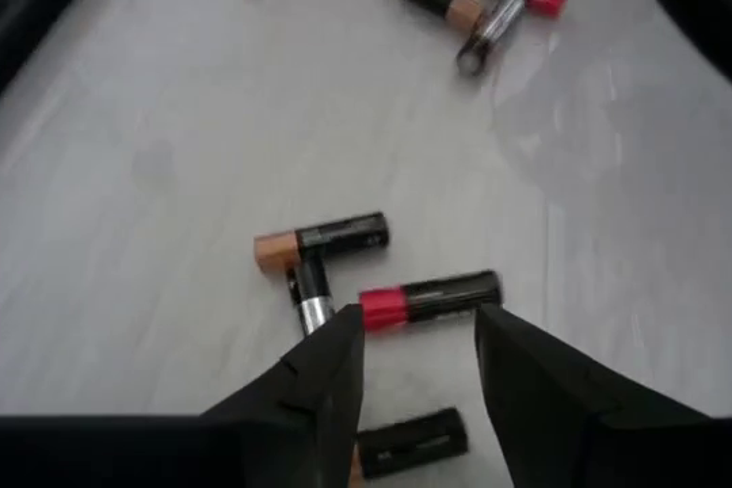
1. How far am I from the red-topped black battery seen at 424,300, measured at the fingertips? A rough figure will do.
4 cm
